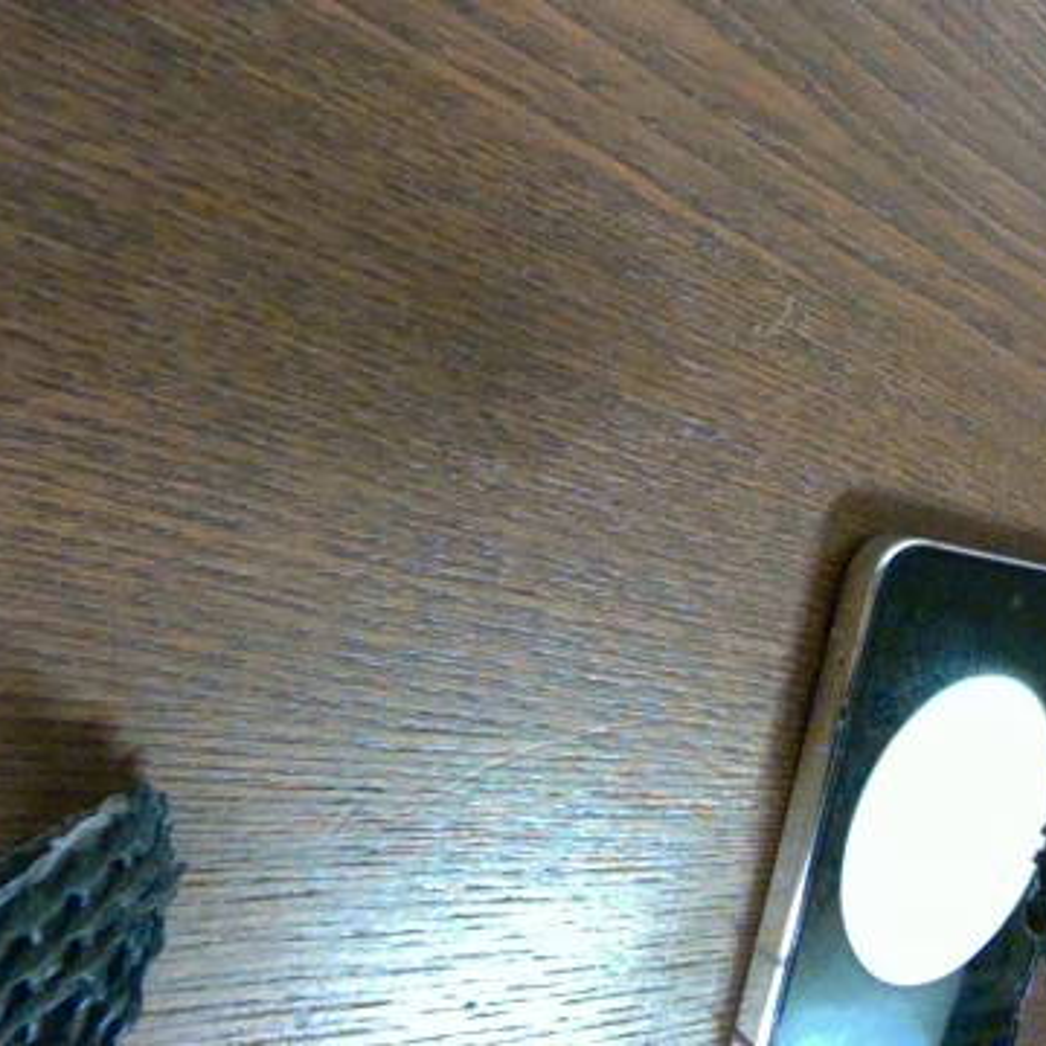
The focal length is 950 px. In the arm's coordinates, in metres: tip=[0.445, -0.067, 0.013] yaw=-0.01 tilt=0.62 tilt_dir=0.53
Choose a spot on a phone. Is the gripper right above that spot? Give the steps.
Phone: pixel (977, 637)
Going straight down, the gripper lands at: (490, 757)
Offset right in the picture ~ 0.086 m
Offset up in the picture ~ 0.006 m
Picture right, in the arm's axes = (cos(yaw), sin(yaw)) = (cos(-0.01), sin(-0.01)) = (1.000, -0.010)
Picture up, in the arm's axes = (-sin(yaw), cos(yaw)) = (0.010, 1.000)
Move = offset right * picture right + offset up * picture up = 0.086 * (1.000, -0.010) + 0.006 * (0.010, 1.000) = (0.086, 0.005) m
Target = tip + move = (0.445, -0.067) + (0.086, 0.005) = (0.531, -0.062) m
Distance to move = sqrt(0.086**2 + 0.005**2) = 0.086 m
Lined up (within 0.02 m)? 0.086 >= 0.02, so no
